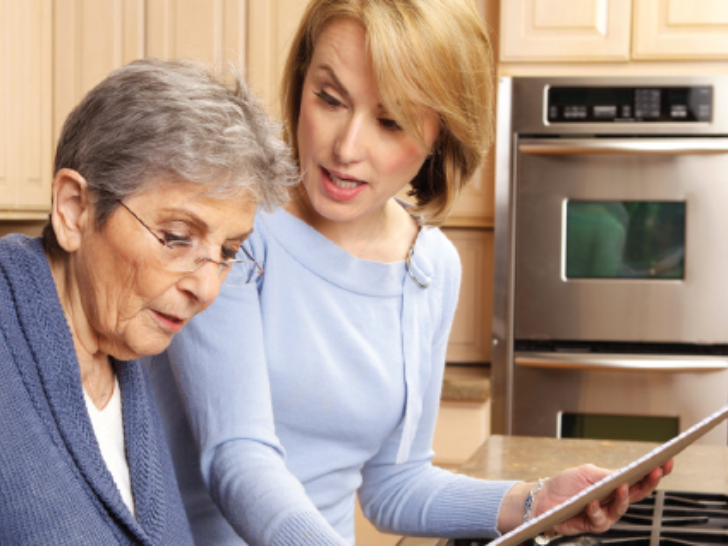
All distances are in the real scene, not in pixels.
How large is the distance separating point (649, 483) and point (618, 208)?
1923 millimetres

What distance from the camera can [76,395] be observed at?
0.88 metres

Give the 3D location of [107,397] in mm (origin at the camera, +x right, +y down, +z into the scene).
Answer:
(-254, 123, 1001)

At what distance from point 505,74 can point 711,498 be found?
175cm

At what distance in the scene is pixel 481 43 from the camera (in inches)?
43.4

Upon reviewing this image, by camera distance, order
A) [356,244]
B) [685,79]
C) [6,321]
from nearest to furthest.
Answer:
[6,321]
[356,244]
[685,79]

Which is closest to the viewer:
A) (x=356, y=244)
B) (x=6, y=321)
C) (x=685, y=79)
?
(x=6, y=321)

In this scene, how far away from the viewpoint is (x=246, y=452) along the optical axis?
988 millimetres

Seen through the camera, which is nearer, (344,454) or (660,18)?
(344,454)

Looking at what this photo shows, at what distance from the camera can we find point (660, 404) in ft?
9.42

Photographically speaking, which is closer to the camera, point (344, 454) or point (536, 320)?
point (344, 454)

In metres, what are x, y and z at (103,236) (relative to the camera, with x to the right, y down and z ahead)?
(-0.23, -0.03, 0.88)

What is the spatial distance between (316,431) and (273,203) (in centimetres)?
31

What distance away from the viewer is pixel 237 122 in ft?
2.97

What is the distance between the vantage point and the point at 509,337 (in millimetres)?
2931

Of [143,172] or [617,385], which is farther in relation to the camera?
[617,385]

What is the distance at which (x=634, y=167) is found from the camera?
2.84m

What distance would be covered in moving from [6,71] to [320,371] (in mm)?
2203

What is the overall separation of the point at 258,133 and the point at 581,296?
2.10 metres

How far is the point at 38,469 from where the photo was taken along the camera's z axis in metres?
0.82

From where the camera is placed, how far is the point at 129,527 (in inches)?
35.3

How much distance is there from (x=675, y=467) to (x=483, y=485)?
57cm

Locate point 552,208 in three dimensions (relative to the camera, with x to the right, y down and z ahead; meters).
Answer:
(0.54, -0.19, 2.89)
